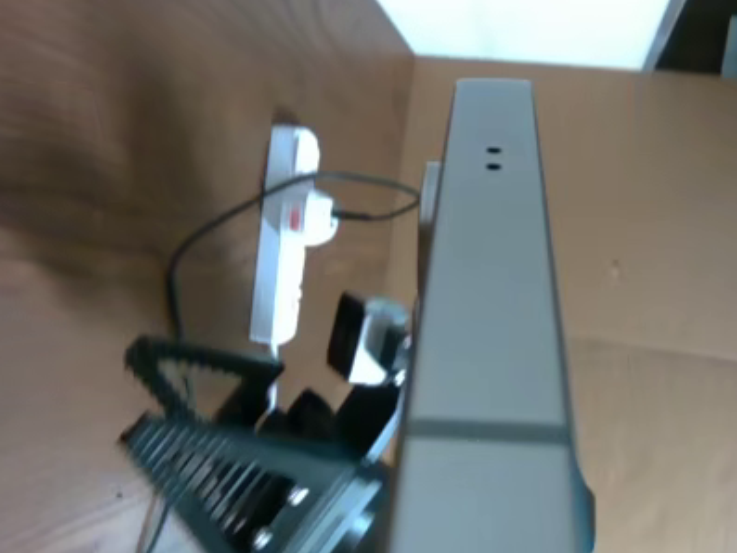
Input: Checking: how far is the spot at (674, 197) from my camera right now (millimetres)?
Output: 843 millimetres
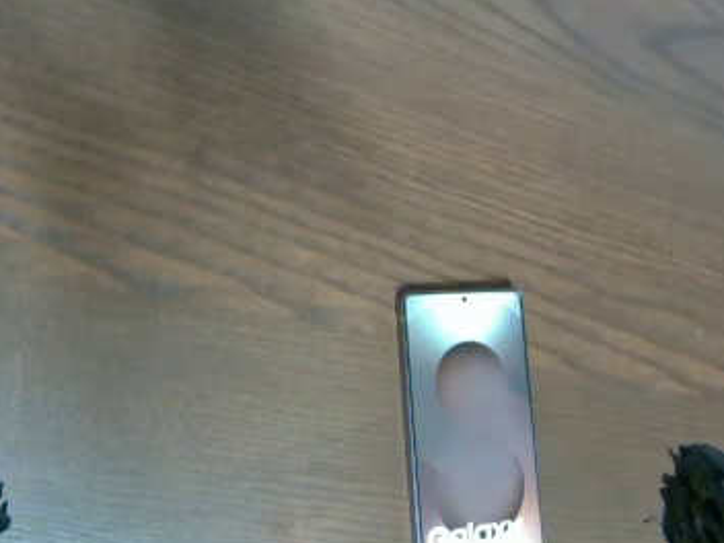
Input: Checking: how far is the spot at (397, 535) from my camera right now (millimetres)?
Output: 350 millimetres
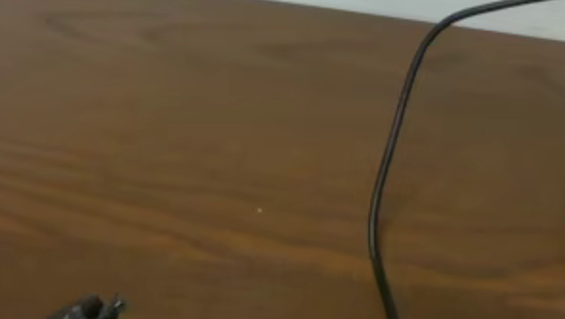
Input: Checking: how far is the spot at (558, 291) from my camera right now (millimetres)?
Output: 310 millimetres
